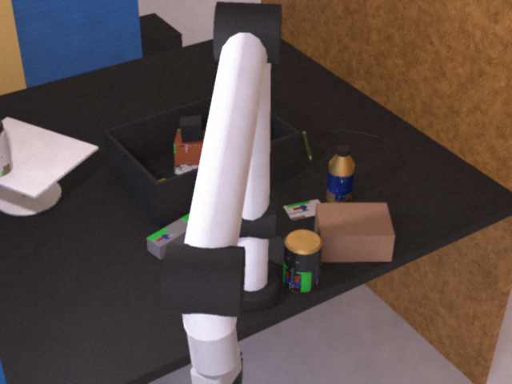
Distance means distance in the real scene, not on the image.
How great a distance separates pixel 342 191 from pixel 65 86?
918mm

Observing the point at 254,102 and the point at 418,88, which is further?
the point at 418,88

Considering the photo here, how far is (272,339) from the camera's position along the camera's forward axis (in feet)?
7.968

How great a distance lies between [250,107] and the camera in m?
1.100

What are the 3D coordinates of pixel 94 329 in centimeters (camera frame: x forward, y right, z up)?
(156.1, -30.7, -26.1)

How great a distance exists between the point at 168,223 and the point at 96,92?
649mm

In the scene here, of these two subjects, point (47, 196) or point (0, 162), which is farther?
point (47, 196)

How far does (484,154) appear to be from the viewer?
197.5 cm

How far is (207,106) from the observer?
204.3cm

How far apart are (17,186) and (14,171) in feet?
0.183

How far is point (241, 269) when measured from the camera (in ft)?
3.155

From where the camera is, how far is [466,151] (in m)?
2.027

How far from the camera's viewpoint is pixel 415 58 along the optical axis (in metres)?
2.078

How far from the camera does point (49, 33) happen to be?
280.0cm

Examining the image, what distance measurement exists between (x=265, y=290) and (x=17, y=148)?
67.2 cm

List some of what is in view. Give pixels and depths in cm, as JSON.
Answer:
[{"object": "can", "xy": [302, 261], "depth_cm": 159.3}, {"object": "box", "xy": [354, 232], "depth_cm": 169.3}]

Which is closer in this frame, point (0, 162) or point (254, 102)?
point (254, 102)

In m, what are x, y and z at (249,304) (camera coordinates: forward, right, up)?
(1.588, -0.013, -0.218)
